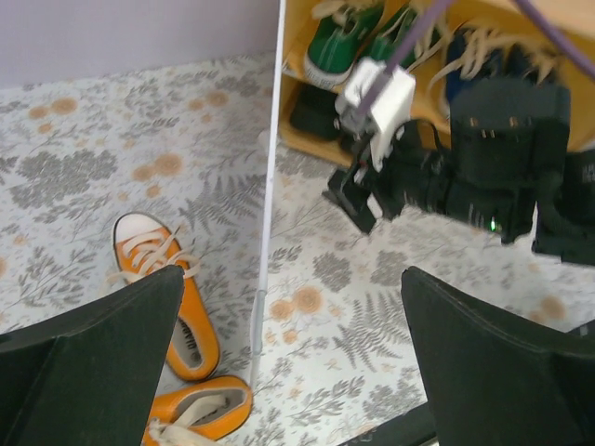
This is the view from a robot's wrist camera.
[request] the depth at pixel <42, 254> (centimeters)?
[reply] 49
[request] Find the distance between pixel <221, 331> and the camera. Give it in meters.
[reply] 0.48
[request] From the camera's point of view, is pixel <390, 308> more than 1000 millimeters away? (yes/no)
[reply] No.
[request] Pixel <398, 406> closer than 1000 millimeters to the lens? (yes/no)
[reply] Yes.
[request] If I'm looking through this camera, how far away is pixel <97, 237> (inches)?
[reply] 20
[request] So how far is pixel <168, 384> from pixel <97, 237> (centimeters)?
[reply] 23
